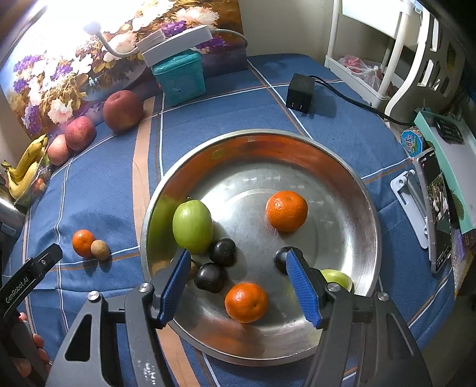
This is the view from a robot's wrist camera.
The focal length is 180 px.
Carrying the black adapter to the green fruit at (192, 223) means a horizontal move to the left in the frame.
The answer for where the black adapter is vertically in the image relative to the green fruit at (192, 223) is up.
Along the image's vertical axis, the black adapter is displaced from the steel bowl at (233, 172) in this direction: up.
